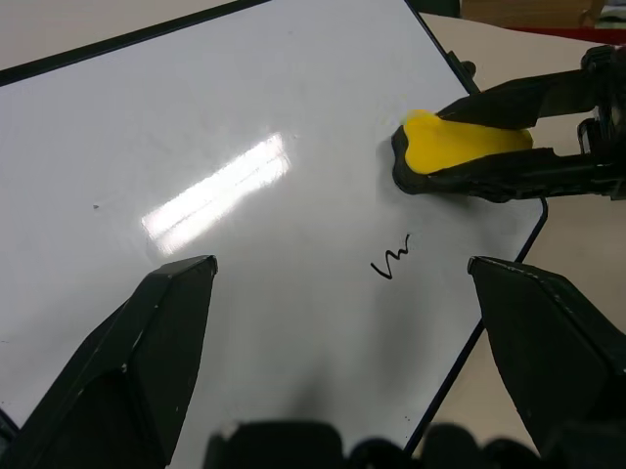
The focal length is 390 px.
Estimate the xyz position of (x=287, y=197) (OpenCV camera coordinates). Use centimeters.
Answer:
(-1.0, -1.5, 15.4)

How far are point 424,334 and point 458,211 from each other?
2.64 inches

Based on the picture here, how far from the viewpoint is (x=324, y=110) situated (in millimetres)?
174

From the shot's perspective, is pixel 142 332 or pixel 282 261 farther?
pixel 282 261

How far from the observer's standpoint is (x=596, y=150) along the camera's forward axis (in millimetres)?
162

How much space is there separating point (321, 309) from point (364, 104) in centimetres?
10.2

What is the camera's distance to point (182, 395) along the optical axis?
0.251 ft

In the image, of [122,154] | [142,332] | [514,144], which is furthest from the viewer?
[514,144]

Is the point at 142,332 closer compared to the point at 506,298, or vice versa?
the point at 142,332

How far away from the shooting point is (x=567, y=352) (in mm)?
67

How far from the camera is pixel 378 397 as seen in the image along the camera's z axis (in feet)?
0.474

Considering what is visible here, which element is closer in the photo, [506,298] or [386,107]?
[506,298]

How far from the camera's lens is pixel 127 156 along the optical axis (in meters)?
0.128

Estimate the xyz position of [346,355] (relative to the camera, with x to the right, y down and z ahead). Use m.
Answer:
(0.013, 0.045, 0.145)

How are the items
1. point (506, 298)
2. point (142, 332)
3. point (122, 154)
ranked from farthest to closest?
point (122, 154) > point (506, 298) > point (142, 332)

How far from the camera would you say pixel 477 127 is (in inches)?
7.10

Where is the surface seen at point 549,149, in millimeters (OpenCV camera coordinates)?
(96, -36, 156)

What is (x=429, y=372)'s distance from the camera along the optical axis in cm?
15.6

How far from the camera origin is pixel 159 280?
7.6 cm

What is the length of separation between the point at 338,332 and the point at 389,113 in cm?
11.1

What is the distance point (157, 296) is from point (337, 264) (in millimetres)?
93

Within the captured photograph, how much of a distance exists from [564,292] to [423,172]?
0.103 metres
